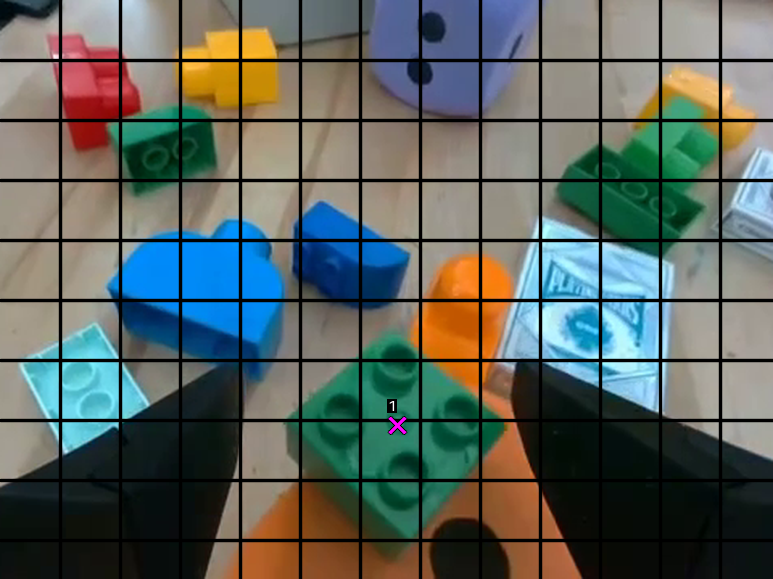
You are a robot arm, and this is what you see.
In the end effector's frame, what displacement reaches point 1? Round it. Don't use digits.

right zero centimetres, down zero centimetres, back one centimetre

